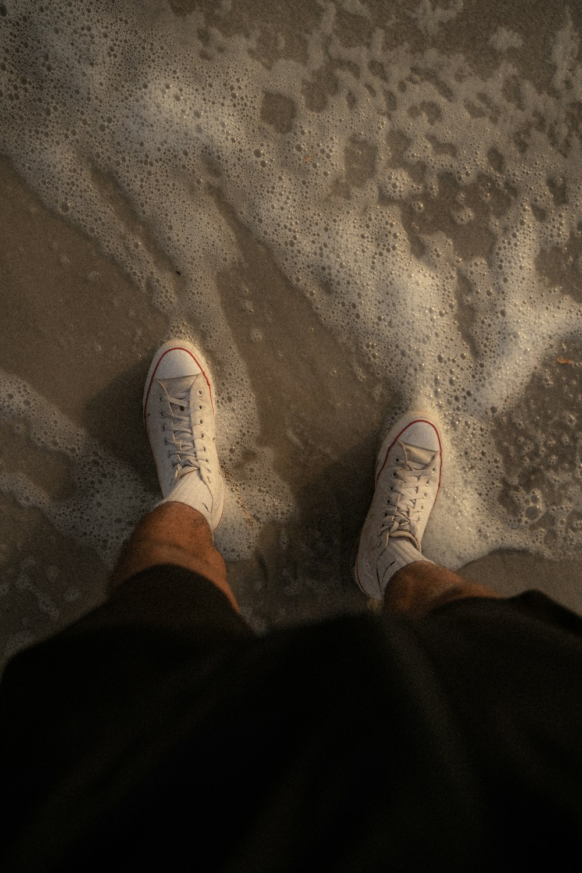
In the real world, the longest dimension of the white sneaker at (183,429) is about 270 millimetres.
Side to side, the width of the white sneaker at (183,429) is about 92 millimetres.
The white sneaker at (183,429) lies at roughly 829 millimetres from the camera.
